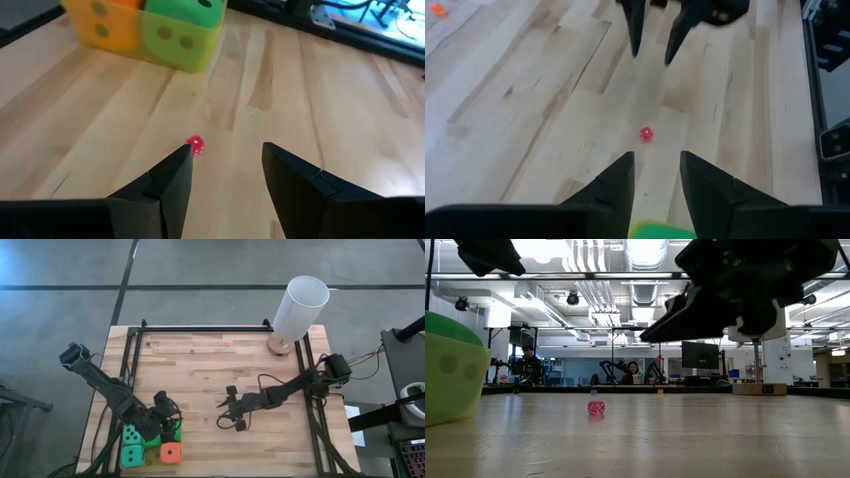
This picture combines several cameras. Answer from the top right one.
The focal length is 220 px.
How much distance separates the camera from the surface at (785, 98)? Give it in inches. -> Approximately 13.6 in.
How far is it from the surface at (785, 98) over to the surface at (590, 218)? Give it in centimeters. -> Approximately 39.8 cm.
